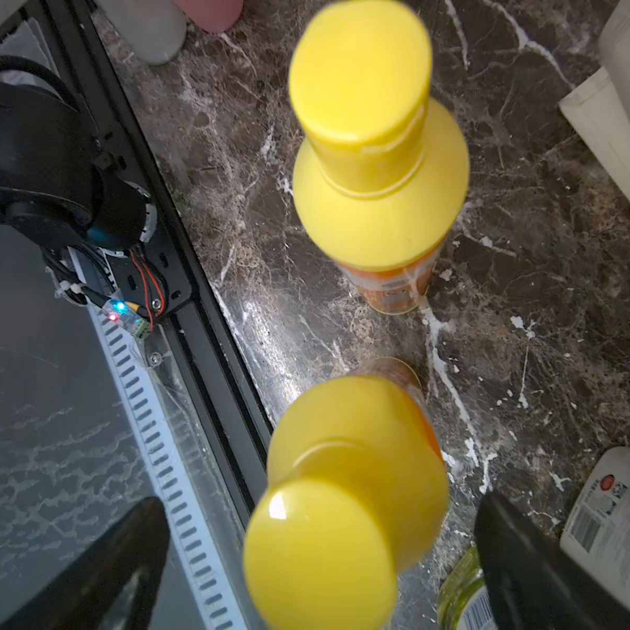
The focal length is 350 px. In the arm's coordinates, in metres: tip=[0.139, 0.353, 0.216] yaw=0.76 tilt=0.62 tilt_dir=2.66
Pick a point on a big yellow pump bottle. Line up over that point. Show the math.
Big yellow pump bottle: pixel (348, 515)
Going straight down, the gripper lands at: (322, 514)
Offset right in the picture ≈ 0.013 m
Offset up in the picture ≈ 0.014 m
Picture right, in the arm's axes = (cos(yaw), sin(yaw)) = (cos(0.76), sin(0.76)) = (0.725, 0.689)
Picture up, in the arm's axes = (-sin(yaw), cos(yaw)) = (-0.689, 0.725)
Move = offset right × picture right + offset up × picture up = 0.013 × (0.725, 0.689) + 0.014 × (-0.689, 0.725) = (0.000, 0.019) m
Target = tip + move = (0.139, 0.353) + (0.000, 0.019) = (0.139, 0.372) m
Distance to move = √(0.000² + 0.019²) = 0.019 m
Lined up to begin with (within 0.02 m)? 0.019 < 0.02, so yes
